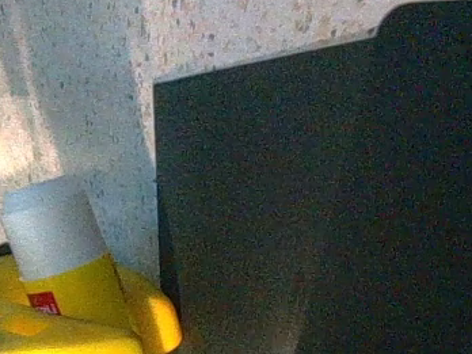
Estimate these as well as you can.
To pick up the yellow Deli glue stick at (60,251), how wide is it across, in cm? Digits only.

2.3

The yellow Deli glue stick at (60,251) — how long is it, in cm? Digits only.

3.7

